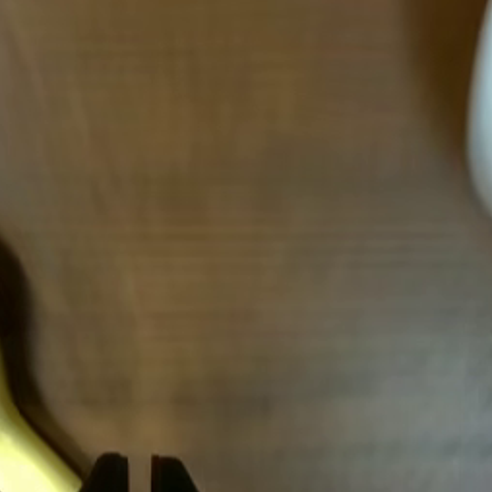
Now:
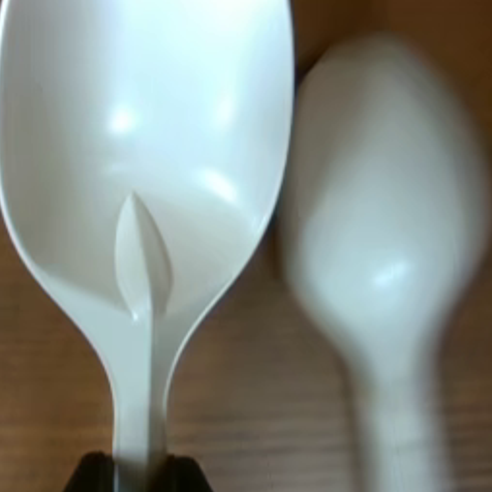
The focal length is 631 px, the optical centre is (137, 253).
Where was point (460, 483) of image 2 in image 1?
out of view
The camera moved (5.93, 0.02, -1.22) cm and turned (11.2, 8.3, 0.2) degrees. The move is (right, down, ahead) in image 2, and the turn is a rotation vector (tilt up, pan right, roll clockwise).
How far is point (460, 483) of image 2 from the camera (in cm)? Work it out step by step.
Match in image 1: out of view, so can't triangulate
Depth by eye ≈ 12.8 cm
